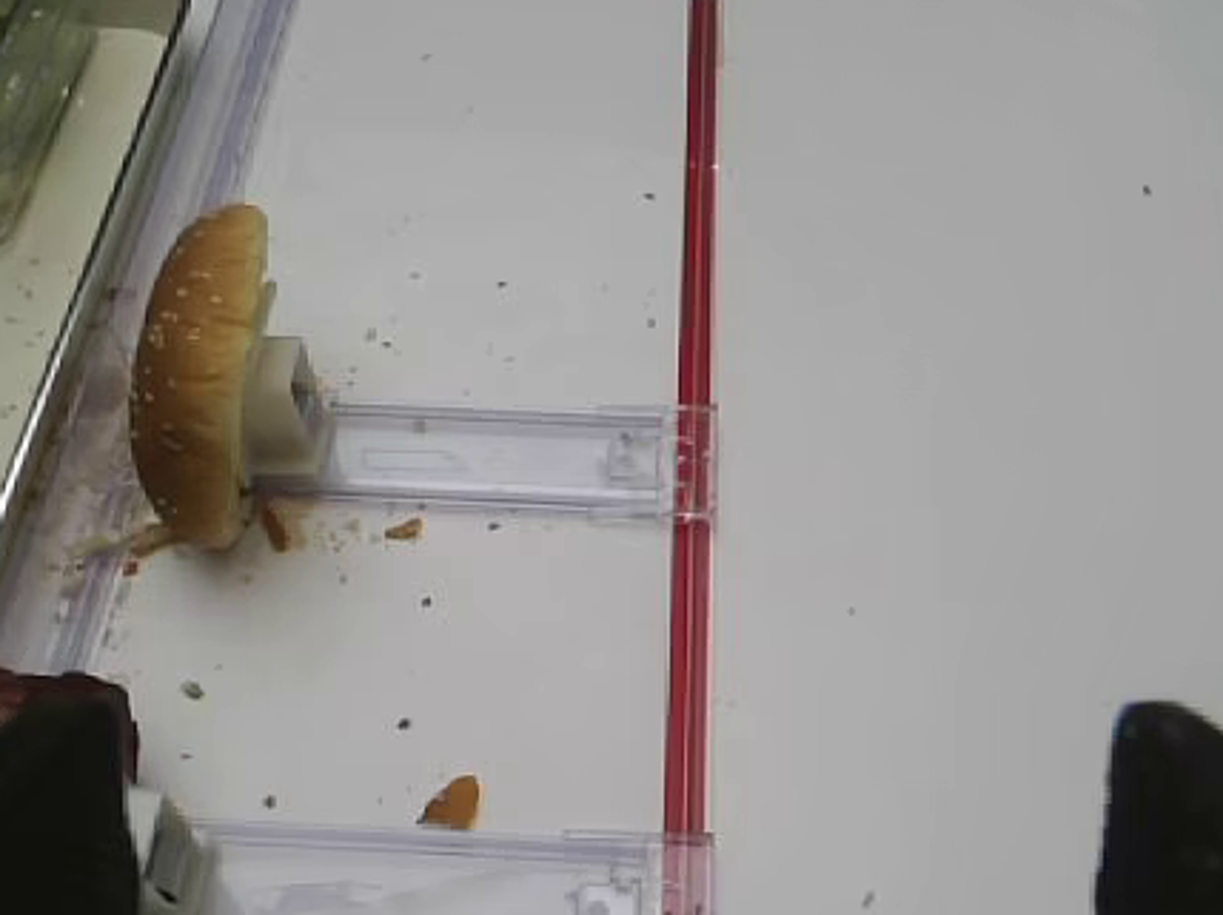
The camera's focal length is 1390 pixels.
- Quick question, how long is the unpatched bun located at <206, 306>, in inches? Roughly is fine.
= 3
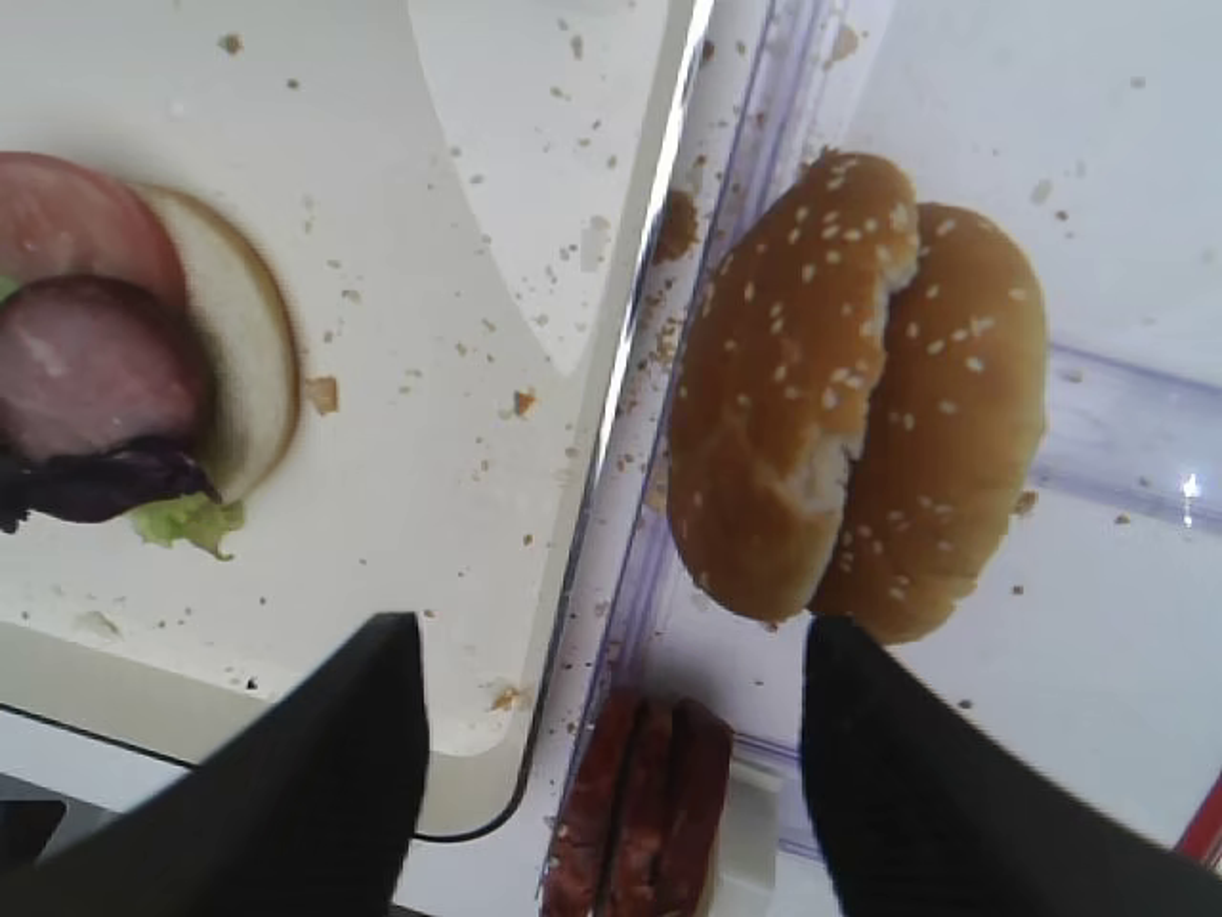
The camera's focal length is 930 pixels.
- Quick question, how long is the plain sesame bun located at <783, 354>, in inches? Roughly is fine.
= 3
